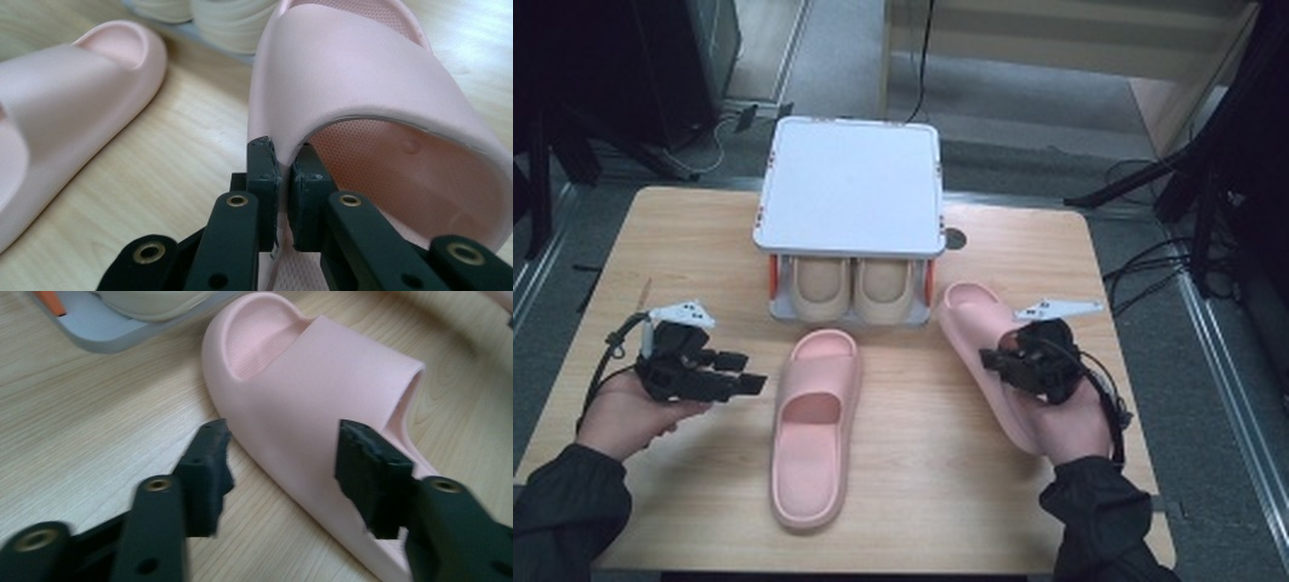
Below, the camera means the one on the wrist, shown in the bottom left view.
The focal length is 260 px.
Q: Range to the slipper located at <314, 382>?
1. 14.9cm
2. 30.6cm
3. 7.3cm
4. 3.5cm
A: 1
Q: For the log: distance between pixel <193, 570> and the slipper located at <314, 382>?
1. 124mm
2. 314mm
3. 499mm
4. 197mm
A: 1
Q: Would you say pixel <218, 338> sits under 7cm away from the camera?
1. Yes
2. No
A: 2
